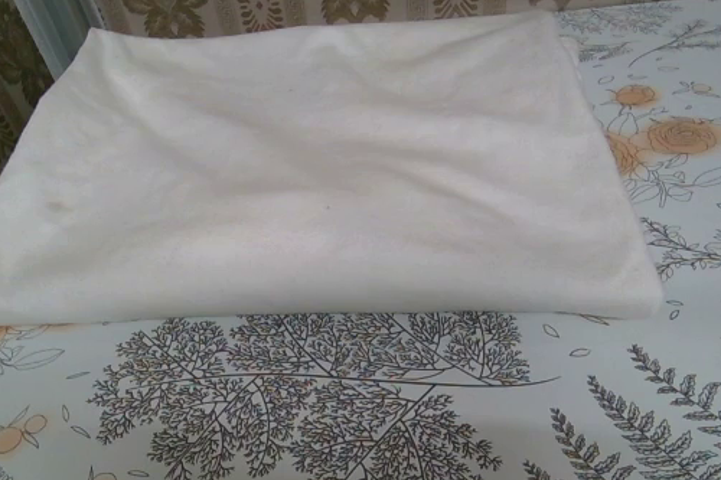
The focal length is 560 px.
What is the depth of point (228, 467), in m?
0.181
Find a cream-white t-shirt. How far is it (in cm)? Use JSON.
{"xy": [299, 165], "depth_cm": 23.9}
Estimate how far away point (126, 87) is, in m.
0.316
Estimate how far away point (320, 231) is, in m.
0.201
